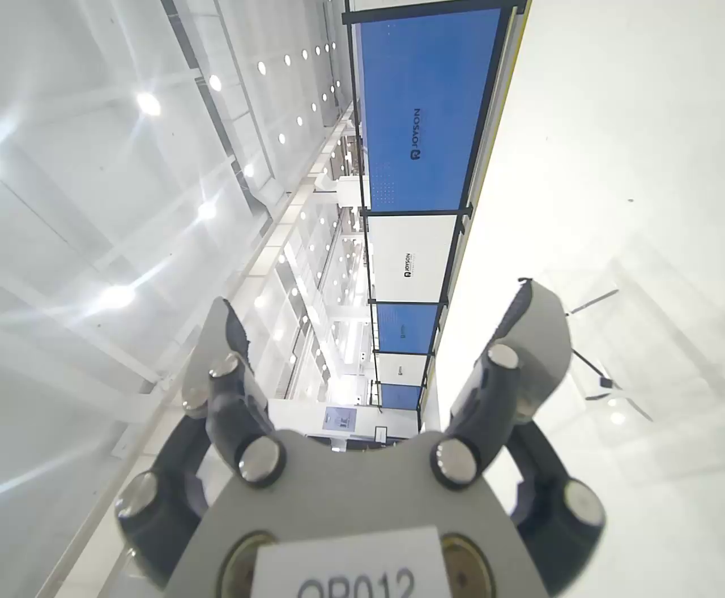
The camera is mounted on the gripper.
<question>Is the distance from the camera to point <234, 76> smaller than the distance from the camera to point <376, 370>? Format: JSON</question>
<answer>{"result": false}</answer>
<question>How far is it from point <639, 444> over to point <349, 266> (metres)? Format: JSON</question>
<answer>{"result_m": 8.01}</answer>
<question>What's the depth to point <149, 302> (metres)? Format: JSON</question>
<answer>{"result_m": 5.20}</answer>
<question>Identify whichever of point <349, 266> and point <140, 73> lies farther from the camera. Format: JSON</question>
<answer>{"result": "point <349, 266>"}</answer>
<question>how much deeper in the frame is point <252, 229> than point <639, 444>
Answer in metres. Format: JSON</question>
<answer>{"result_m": 7.25}</answer>
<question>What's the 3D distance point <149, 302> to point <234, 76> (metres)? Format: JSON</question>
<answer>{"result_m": 5.54}</answer>
